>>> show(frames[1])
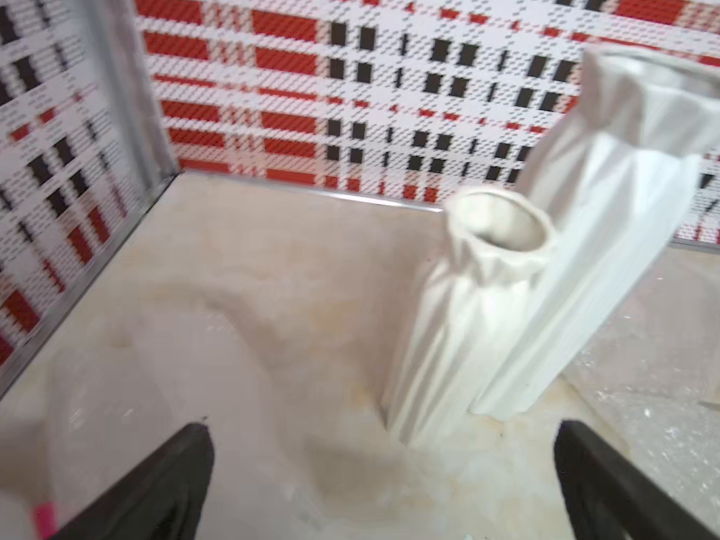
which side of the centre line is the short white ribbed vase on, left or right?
Right.

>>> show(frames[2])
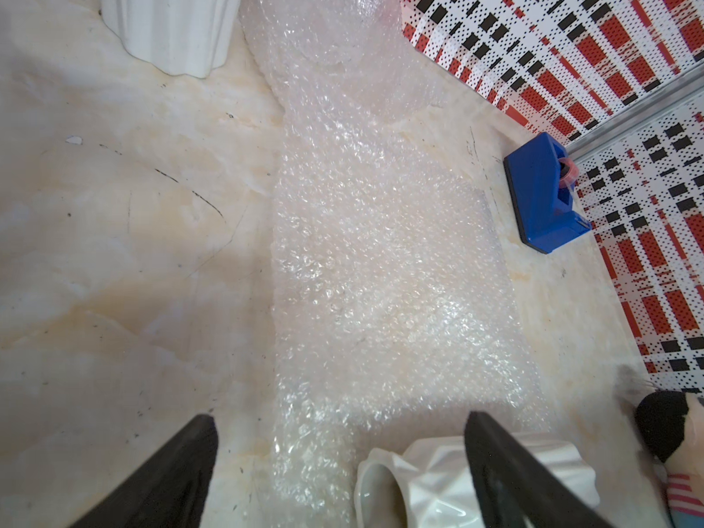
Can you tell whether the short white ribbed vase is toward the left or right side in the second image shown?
Left.

